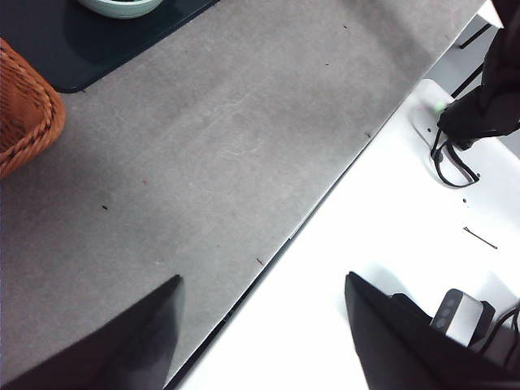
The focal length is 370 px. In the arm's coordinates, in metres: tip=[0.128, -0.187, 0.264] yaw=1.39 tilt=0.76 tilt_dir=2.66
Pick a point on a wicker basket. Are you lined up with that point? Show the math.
Wicker basket: pixel (31, 106)
Where the gripper would land, going straight down: (195, 317)
Gap right in the image ~ -0.152 m
Gap up in the image ~ 0.162 m
Image right, in the arm's axes = (cos(yaw), sin(yaw)) = (cos(1.39), sin(1.39)) = (0.180, 0.984)
Image up, in the arm's axes = (-sin(yaw), cos(yaw)) = (-0.984, 0.180)
Move = gap right * image right + gap up * image up = -0.152 * (0.180, 0.984) + 0.162 * (-0.984, 0.180) = (-0.187, -0.120) m
New position = tip + move = (0.128, -0.187) + (-0.187, -0.120) = (-0.059, -0.307) m
Distance to move = sqrt((-0.187)**2 + (-0.120)**2) = 0.222 m
Lined up (within 0.02 m)? 0.222 >= 0.02, so no
